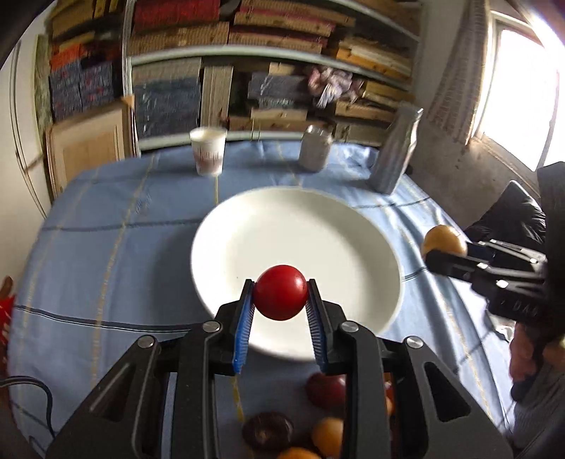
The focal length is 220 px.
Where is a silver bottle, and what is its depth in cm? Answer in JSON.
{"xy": [397, 150], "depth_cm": 38.3}
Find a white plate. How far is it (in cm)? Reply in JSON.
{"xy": [293, 230], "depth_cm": 31.5}
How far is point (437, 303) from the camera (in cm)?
24.2
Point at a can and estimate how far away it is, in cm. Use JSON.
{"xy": [314, 148], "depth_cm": 43.0}
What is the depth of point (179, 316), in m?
0.204
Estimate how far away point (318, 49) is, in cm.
91.2
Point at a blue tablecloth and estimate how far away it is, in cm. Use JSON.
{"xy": [117, 219], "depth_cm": 29.0}
